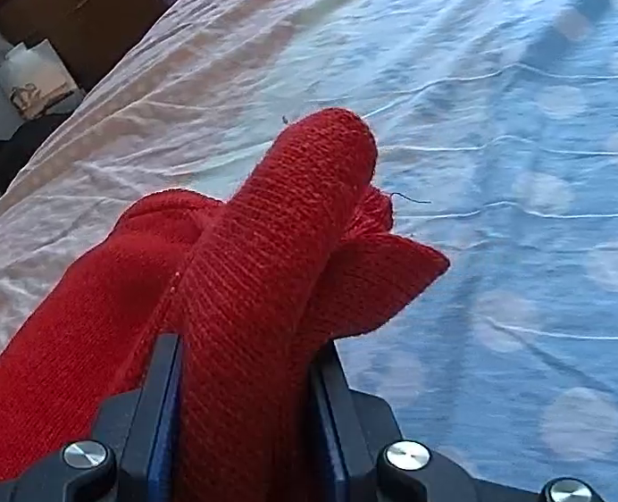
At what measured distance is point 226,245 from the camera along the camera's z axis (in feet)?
0.35

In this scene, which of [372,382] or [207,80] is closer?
[372,382]

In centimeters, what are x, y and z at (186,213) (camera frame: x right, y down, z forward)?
(-3.5, -1.0, 15.3)

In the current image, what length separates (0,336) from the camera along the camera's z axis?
0.38m

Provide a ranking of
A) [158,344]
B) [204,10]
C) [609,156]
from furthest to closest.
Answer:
[204,10]
[609,156]
[158,344]

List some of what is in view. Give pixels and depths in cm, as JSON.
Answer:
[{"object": "red garment", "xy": [279, 236], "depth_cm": 10.2}]

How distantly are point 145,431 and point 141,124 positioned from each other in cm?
44.5

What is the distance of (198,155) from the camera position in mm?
424

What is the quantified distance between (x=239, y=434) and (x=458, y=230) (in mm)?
196

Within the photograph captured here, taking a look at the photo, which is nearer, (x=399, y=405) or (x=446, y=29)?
(x=399, y=405)

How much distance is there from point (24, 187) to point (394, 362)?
45.9 cm

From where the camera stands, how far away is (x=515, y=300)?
219 mm

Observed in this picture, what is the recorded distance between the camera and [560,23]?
30.8 cm

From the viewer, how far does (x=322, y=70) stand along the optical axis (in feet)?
1.39

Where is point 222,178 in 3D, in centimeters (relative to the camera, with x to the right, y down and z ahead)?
(-6.2, -5.2, 39.1)

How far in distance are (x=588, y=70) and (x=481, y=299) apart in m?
0.16

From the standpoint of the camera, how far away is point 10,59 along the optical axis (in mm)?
1727

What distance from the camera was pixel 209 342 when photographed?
0.309ft
